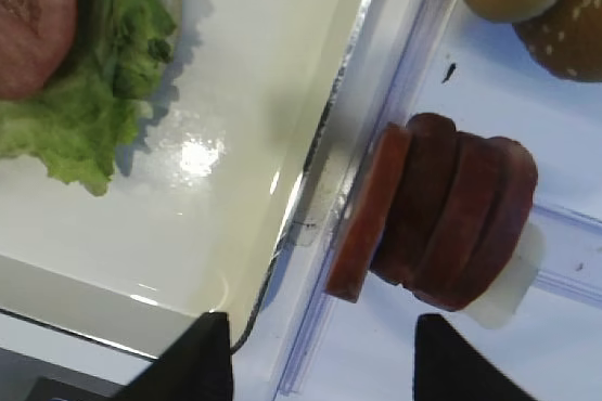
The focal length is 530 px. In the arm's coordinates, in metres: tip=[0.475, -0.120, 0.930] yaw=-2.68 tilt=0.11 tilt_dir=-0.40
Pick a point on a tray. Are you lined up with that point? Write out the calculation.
Tray: at (117, 269)
Going straight down, the gripper lands at: (332, 278)
Error right in the picture ≈ -0.098 m
Error up in the picture ≈ -0.028 m
Picture right, in the arm's axes = (cos(yaw), sin(yaw)) = (cos(-2.68), sin(-2.68)) = (-0.895, -0.445)
Picture up, in the arm's axes = (-sin(yaw), cos(yaw)) = (0.445, -0.895)
Move = error right × picture right + error up × picture up = -0.098 × (-0.895, -0.445) + (-0.028) × (0.445, -0.895) = (0.075, 0.069) m
Target = tip + move = (0.475, -0.120) + (0.075, 0.069) = (0.550, -0.051) m
Length of the move = √(0.075² + 0.069²) = 0.102 m
Lined up (within 0.02 m)? 0.102 ≥ 0.02, so no
